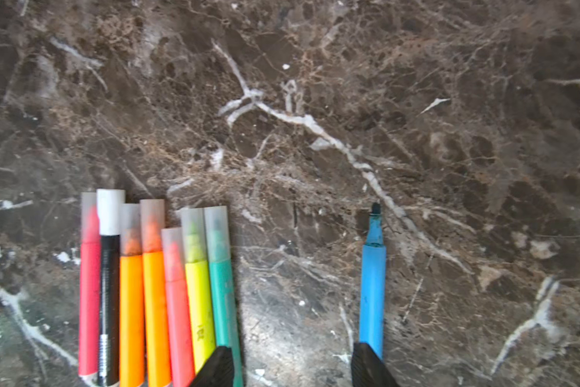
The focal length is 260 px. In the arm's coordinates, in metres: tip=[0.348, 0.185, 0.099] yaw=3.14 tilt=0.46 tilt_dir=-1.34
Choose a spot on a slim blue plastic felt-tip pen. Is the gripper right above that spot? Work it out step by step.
Slim blue plastic felt-tip pen: pixel (373, 250)
Spot straight below the gripper: (307, 286)
Error right in the image: about 0.042 m
Error up in the image: about 0.027 m
Image right, in the arm's axes = (cos(yaw), sin(yaw)) = (cos(3.14), sin(3.14)) = (-1.000, 0.002)
Image up, in the arm's axes = (-sin(yaw), cos(yaw)) = (-0.002, -1.000)
Move = error right * image right + error up * image up = 0.042 * (-1.000, 0.002) + 0.027 * (-0.002, -1.000) = (-0.042, -0.027) m
Goal = tip + move = (0.348, 0.185) + (-0.042, -0.027) = (0.306, 0.158) m
Length of the move = sqrt((-0.042)^2 + (-0.027)^2) = 0.050 m
Lined up (within 0.02 m)? 0.050 >= 0.02, so no
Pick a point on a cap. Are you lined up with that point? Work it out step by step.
Cap: pixel (109, 202)
Spot straight below the gripper: (307, 286)
Error right in the image: about -0.143 m
Error up in the image: about 0.055 m
Image right, in the arm's axes = (cos(yaw), sin(yaw)) = (cos(3.14), sin(3.14)) = (-1.000, 0.002)
Image up, in the arm's axes = (-sin(yaw), cos(yaw)) = (-0.002, -1.000)
Move = error right * image right + error up * image up = -0.143 * (-1.000, 0.002) + 0.055 * (-0.002, -1.000) = (0.143, -0.055) m
Goal = tip + move = (0.348, 0.185) + (0.143, -0.055) = (0.491, 0.130) m
Length of the move = sqrt(0.143^2 + (-0.055)^2) = 0.153 m
Lined up (within 0.02 m)? 0.153 >= 0.02, so no
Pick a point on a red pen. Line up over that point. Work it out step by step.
Red pen: pixel (89, 236)
Spot straight below the gripper: (307, 286)
Error right in the image: about -0.162 m
Error up in the image: about 0.031 m
Image right, in the arm's axes = (cos(yaw), sin(yaw)) = (cos(3.14), sin(3.14)) = (-1.000, 0.002)
Image up, in the arm's axes = (-sin(yaw), cos(yaw)) = (-0.002, -1.000)
Move = error right * image right + error up * image up = -0.162 * (-1.000, 0.002) + 0.031 * (-0.002, -1.000) = (0.162, -0.031) m
Goal = tip + move = (0.348, 0.185) + (0.162, -0.031) = (0.510, 0.154) m
Length of the move = sqrt(0.162^2 + (-0.031)^2) = 0.165 m
Lined up already (within 0.02 m)? 0.165 >= 0.02, so no
